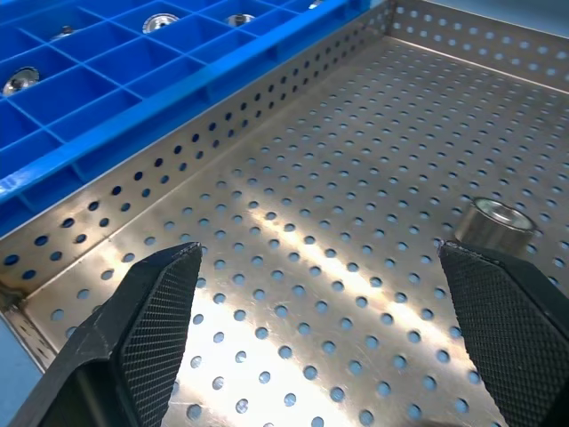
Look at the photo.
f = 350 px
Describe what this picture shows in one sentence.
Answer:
A gripper with two black fingers is over a perforated metal tray holding a shiny cylindrical part, next to a blue tray divided into compartments with a few shiny parts in it.
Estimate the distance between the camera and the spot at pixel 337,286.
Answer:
8.3 inches.
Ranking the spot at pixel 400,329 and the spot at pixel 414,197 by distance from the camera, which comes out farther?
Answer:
The spot at pixel 414,197.
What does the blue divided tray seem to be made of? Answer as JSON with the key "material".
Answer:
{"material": "plastic"}
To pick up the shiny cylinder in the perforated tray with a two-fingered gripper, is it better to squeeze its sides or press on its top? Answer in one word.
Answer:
Sides
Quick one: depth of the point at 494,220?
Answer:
7.8 inches.
